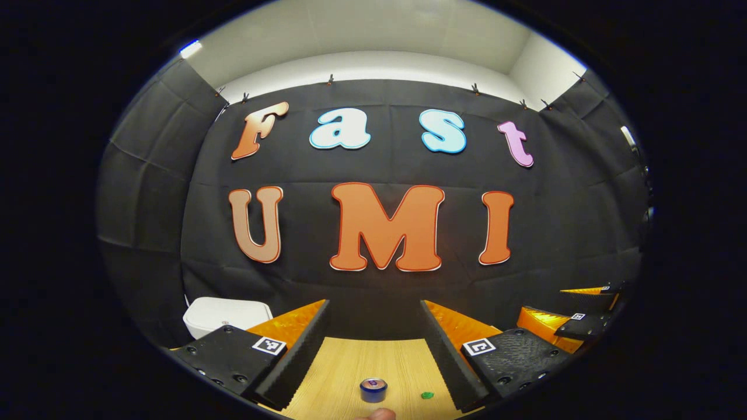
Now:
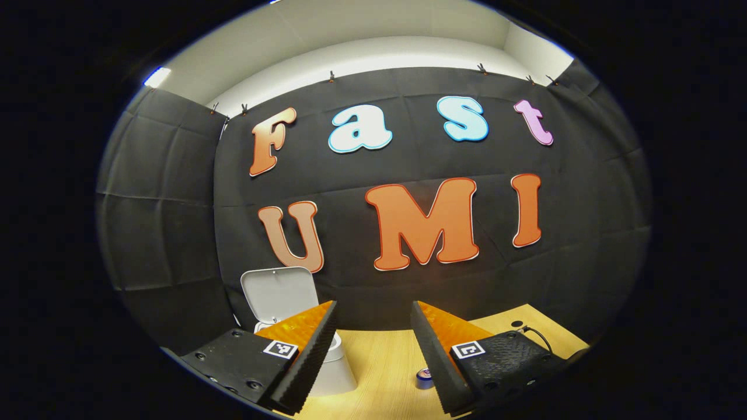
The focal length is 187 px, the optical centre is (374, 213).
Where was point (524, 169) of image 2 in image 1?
[498, 187]
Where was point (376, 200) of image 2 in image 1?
[341, 196]
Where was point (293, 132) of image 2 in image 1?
[281, 124]
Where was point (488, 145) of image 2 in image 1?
[464, 159]
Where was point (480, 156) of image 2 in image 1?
[453, 168]
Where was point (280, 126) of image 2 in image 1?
[271, 117]
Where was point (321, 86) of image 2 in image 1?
[318, 86]
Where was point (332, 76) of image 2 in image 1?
[331, 79]
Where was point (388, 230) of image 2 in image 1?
[349, 228]
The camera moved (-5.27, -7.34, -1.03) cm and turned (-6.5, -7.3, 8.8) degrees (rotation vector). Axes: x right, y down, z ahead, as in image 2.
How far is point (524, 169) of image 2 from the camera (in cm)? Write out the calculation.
In image 1: (498, 187)
Lens distortion: too large to triangulate
Depth ≈ 53.6 cm
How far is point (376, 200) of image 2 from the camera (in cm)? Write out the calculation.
In image 1: (341, 196)
Lens distortion: small
Without the rotation = (341, 196) rotated by (6.5, 7.3, -8.8) degrees = (361, 178)
Parallax in y = 178 - 200 = -22 px
Pixels from centre = 178 - 213 = -35 px
Depth = (focal length * move down - pixels from centre * move ahead) / parallax = (187 * (-7.34) - (-35) * (-1.03)) / (-22) = (-1372.58 - 36.05) / (-22) = -1408.63 / (-22) = 64.0 cm
